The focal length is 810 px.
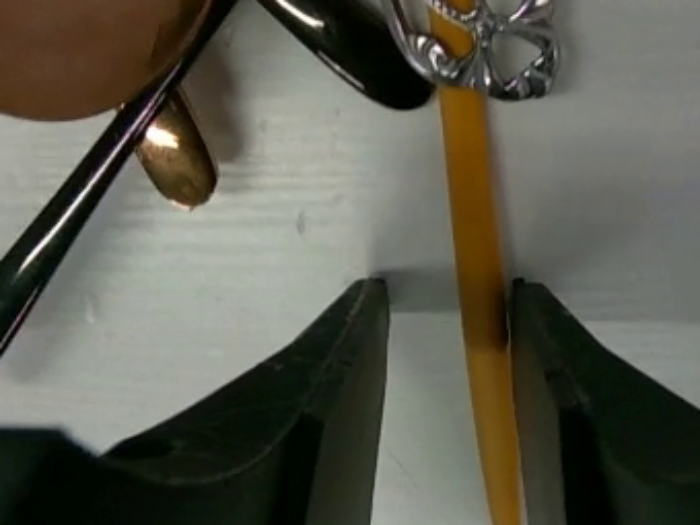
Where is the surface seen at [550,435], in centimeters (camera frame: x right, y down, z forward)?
(2.1, 1.8, 8.6)

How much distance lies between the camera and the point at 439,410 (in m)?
0.164

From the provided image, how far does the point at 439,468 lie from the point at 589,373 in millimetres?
83

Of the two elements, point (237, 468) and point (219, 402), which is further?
point (219, 402)

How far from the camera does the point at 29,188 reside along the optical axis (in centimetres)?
15.4

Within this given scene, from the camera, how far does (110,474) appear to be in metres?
0.043

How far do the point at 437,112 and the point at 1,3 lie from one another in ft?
0.213

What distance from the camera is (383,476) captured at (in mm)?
176

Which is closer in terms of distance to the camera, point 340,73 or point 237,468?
point 237,468

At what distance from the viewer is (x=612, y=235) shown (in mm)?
138

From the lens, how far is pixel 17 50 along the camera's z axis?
10.9cm

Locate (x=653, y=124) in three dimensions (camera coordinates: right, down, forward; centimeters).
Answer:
(4.9, -2.2, 12.6)

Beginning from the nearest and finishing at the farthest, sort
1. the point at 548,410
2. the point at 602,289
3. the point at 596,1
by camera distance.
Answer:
the point at 548,410
the point at 596,1
the point at 602,289

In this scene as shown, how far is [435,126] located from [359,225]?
0.024m

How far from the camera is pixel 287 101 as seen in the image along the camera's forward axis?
0.446 feet

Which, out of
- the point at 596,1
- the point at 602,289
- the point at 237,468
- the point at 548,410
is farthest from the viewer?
the point at 602,289

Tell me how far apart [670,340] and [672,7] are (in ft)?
0.204

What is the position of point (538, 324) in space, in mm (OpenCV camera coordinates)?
(27, 9, 115)

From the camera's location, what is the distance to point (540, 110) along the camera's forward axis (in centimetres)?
12.9

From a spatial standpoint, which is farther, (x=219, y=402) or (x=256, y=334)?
(x=256, y=334)

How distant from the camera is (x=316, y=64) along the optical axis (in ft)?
0.433

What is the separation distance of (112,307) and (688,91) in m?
0.114

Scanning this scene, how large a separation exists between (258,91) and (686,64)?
2.75 inches
